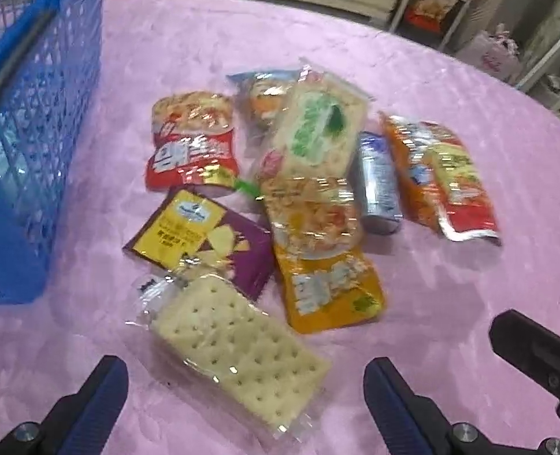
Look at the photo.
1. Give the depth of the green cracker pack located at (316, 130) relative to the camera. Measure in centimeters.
20.8 centimeters.
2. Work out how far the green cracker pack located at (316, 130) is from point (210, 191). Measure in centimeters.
It comes to 7.4 centimeters.
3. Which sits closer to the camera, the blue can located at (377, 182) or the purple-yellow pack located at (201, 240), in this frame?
The purple-yellow pack, I think.
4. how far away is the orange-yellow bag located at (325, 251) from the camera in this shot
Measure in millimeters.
191 millimeters.
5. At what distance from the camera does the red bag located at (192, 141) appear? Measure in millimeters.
217 millimeters, roughly.
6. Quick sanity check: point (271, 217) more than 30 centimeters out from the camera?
No
